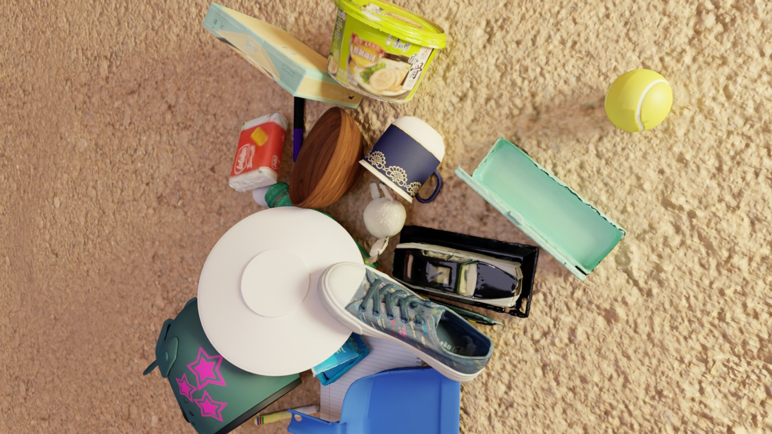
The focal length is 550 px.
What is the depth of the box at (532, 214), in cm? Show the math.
Edge pixels: (484, 156), (605, 257)
True size ≈ 18.0 cm
Size in the image = √((605 - 484)² + (257 - 156)²) = 158 px
Distance from the camera = focal length × true size / size in the image = 550 × 18.0 / 158 = 62.7 cm
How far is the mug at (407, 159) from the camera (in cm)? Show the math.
Edge pixels: (380, 136), (441, 186)
True size ≈ 10.2 cm
Size in the image = √((441 - 380)² + (186 - 136)²) = 79 px
Distance from the camera = focal length × true size / size in the image = 550 × 10.2 / 79 = 71.0 cm
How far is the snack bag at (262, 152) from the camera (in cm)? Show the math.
Edge pixels: (268, 114), (252, 190)
True size ≈ 11.7 cm
Size in the image = √((268 - 252)² + (190 - 114)²) = 78 px
Distance from the camera = focal length × true size / size in the image = 550 × 11.7 / 78 = 82.5 cm
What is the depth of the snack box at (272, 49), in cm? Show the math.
Edge pixels: (208, 8), (357, 108)
True size ≈ 24.8 cm
Size in the image = √((357 - 208)² + (108 - 8)²) = 179 px
Distance from the camera = focal length × true size / size in the image = 550 × 24.8 / 179 = 76.2 cm
